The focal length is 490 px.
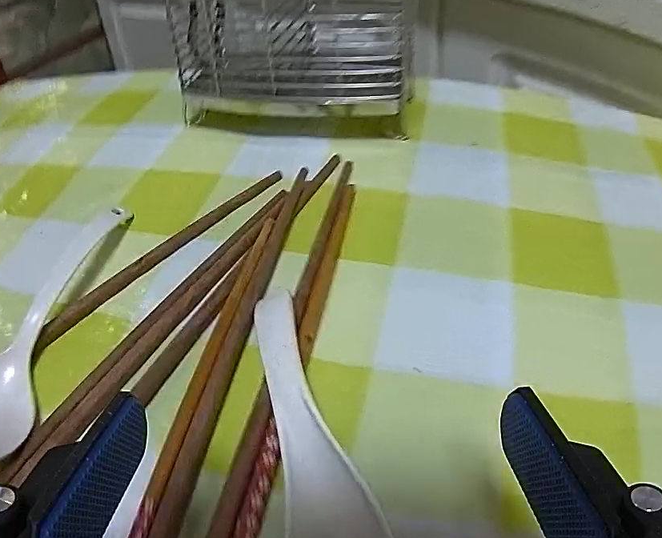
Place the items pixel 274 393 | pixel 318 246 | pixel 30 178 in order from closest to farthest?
pixel 274 393
pixel 318 246
pixel 30 178

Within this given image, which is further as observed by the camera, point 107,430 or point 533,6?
point 533,6

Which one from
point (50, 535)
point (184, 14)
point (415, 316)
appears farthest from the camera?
point (184, 14)

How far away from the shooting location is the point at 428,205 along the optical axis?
264 mm

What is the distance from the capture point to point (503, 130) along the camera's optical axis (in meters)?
0.317

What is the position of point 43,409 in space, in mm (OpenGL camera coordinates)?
(-125, -61, -183)

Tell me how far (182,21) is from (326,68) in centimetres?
9.8

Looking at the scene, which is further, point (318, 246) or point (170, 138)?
point (170, 138)

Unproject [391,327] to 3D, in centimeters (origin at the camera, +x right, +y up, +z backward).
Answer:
(2.6, -2.5, -20.8)

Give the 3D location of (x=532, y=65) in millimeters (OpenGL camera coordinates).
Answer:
(200, 201, -430)

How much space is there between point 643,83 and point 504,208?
0.828 feet

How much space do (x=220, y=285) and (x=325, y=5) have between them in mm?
169

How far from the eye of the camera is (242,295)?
0.707ft

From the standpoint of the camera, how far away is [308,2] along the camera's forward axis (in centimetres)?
25.4

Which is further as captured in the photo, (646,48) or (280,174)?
(646,48)

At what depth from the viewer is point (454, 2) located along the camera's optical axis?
434 mm

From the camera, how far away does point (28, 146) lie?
0.354 m

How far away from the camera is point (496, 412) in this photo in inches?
6.96

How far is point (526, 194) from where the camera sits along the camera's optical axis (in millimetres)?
267

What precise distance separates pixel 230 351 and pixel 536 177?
0.671ft

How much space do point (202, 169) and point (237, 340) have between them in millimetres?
142

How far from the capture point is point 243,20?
0.268 metres

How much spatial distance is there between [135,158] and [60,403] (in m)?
0.191
